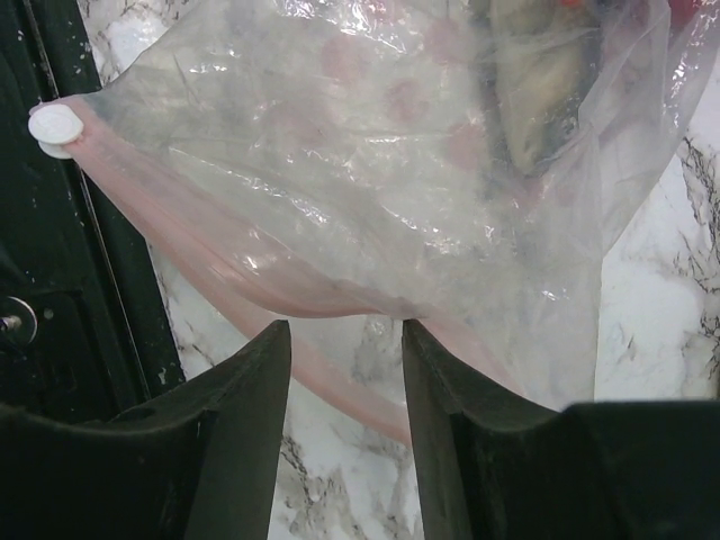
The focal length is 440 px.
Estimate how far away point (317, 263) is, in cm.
23.4
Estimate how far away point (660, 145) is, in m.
0.253
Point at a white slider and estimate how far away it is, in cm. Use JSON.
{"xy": [55, 126], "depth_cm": 13.9}
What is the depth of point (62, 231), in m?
0.233
